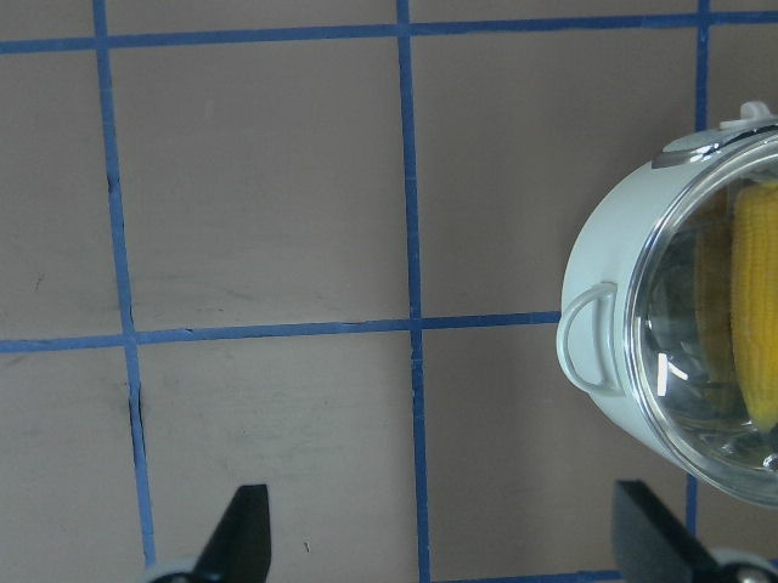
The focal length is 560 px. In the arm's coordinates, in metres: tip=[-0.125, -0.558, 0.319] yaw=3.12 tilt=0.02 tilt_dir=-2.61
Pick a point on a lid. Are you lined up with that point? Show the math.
Lid: at (700, 324)
Where the gripper would land: (401, 326)
Error right in the image ≈ 0.226 m
Error up in the image ≈ 0.005 m
Image right, in the arm's axes = (cos(yaw), sin(yaw)) = (cos(3.12), sin(3.12)) = (-1.000, 0.022)
Image up, in the arm's axes = (-sin(yaw), cos(yaw)) = (-0.022, -1.000)
Move = error right * image right + error up * image up = 0.226 * (-1.000, 0.022) + 0.005 * (-0.022, -1.000) = (-0.226, 0.000) m
Goal = tip + move = (-0.125, -0.558) + (-0.226, 0.000) = (-0.351, -0.558) m
Distance to move = sqrt((-0.226)^2 + 0.000^2) = 0.226 m
Lined up (within 0.02 m)? 0.226 >= 0.02, so no
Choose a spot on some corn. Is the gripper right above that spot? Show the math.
Corn: at (755, 227)
Where the gripper would land: (401, 326)
Error right in the image ≈ 0.242 m
Error up in the image ≈ 0.077 m
Image right, in the arm's axes = (cos(yaw), sin(yaw)) = (cos(3.12), sin(3.12)) = (-1.000, 0.022)
Image up, in the arm's axes = (-sin(yaw), cos(yaw)) = (-0.022, -1.000)
Move = error right * image right + error up * image up = 0.242 * (-1.000, 0.022) + 0.077 * (-0.022, -1.000) = (-0.244, -0.072) m
Goal = tip + move = (-0.125, -0.558) + (-0.244, -0.072) = (-0.369, -0.630) m
Distance to move = sqrt((-0.244)^2 + (-0.072)^2) = 0.254 m
Lined up (within 0.02 m)? 0.254 >= 0.02, so no
